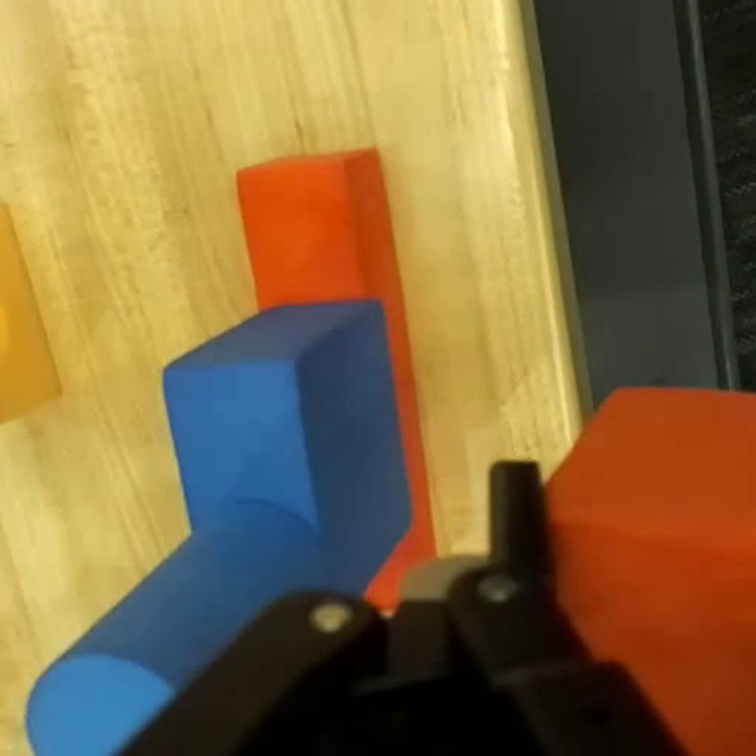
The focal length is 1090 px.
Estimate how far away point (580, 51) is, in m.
1.317
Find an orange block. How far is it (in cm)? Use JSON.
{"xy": [675, 498], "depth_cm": 16.2}
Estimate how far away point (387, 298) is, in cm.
35.4
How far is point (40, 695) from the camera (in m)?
0.209
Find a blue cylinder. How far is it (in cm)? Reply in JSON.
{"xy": [246, 558], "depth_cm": 24.8}
